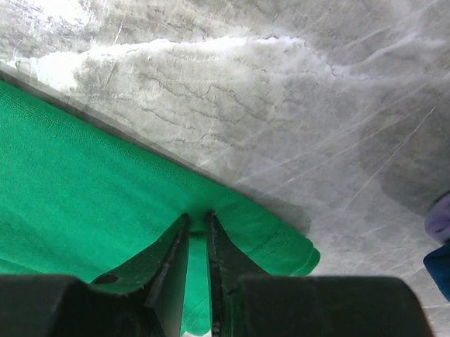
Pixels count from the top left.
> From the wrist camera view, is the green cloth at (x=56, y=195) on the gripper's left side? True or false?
True.
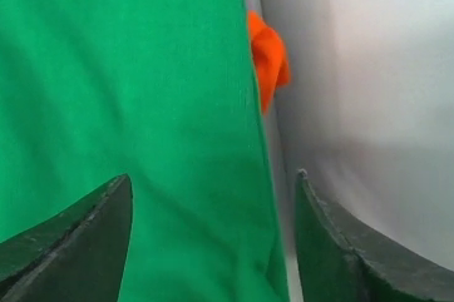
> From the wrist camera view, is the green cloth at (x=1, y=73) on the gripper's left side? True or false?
True.
